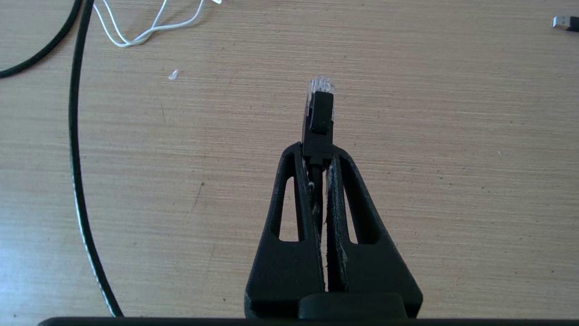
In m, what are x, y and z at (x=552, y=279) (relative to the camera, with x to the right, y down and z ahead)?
(0.220, 0.096, 0.246)

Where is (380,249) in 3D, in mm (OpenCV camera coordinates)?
(25, 24, 82)

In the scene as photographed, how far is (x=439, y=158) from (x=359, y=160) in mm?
75

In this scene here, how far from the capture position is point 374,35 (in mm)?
312

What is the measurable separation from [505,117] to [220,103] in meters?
0.280

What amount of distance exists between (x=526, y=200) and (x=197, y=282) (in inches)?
11.94

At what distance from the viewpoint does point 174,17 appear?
31.3 centimetres

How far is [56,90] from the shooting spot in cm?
30.4

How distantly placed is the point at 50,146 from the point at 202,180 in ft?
0.530

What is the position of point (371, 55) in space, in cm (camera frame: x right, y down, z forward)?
(8.4, -11.4, 30.7)

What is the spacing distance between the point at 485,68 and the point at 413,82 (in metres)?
0.075

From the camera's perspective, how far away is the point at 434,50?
30.5 cm

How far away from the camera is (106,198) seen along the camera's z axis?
28.4 centimetres

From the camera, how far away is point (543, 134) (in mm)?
277

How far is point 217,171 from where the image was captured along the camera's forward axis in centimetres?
28.4

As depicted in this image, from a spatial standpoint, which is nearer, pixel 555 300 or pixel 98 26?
pixel 555 300

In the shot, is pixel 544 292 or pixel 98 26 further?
pixel 98 26

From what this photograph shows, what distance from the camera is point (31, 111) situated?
0.301m

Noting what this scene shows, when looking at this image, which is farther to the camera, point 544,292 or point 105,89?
point 105,89

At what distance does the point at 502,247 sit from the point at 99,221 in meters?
0.368

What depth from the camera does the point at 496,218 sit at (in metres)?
0.260
